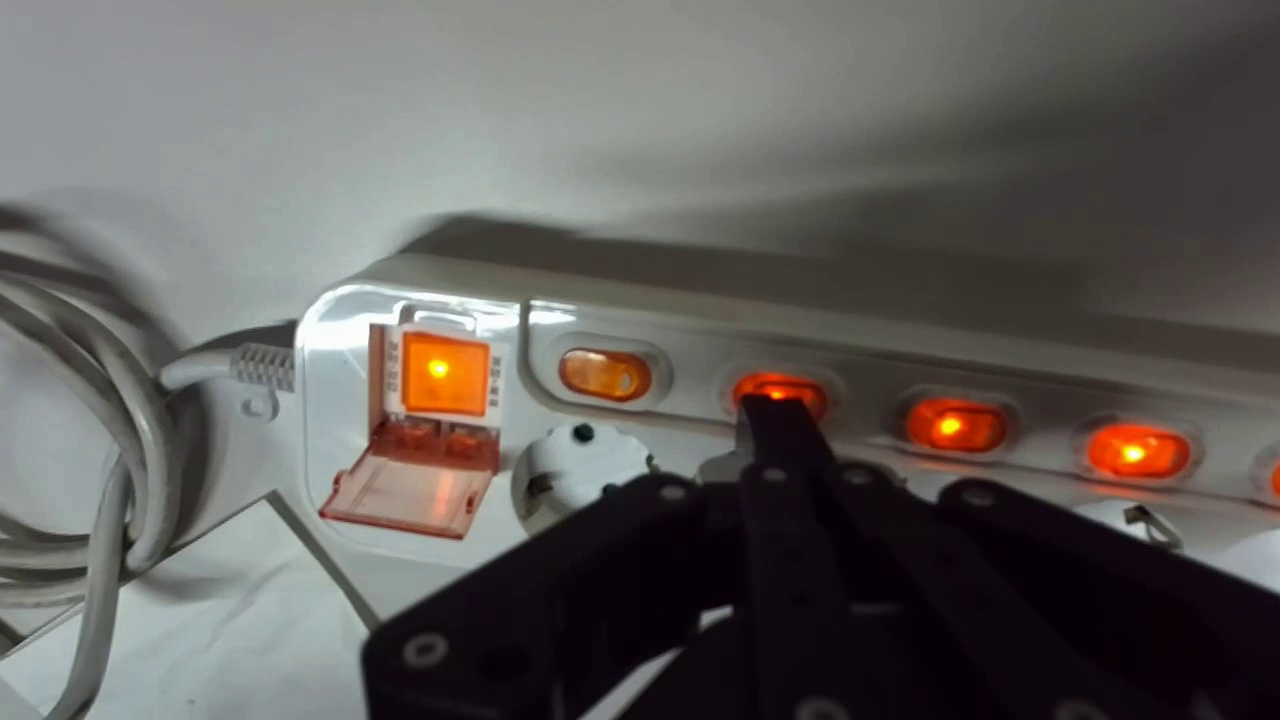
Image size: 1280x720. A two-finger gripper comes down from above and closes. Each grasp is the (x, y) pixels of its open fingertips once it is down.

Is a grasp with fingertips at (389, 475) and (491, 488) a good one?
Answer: No

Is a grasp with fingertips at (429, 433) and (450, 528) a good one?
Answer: Yes

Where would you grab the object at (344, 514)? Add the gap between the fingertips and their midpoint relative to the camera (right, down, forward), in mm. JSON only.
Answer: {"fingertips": [[327, 483], [522, 499]], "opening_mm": 49, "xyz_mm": [-54, 31, 179]}

